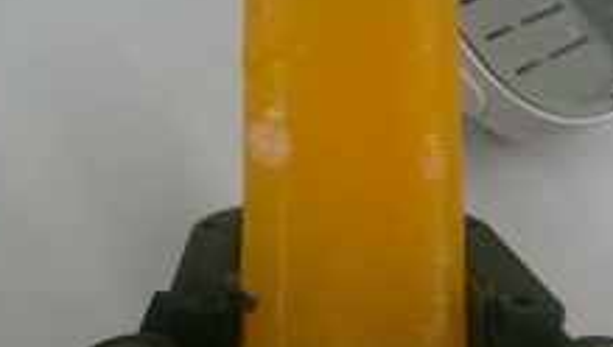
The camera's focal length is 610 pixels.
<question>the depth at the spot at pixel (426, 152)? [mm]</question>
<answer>82</answer>
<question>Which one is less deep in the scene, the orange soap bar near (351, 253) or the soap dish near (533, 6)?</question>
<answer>orange soap bar</answer>
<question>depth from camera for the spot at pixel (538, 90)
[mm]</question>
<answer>209</answer>
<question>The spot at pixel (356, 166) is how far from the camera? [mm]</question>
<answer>82</answer>
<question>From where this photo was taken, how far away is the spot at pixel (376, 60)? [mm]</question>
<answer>84</answer>
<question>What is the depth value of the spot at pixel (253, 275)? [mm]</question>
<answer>81</answer>
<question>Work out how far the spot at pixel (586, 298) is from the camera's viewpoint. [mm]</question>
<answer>236</answer>
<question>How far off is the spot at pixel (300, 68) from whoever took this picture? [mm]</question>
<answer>84</answer>
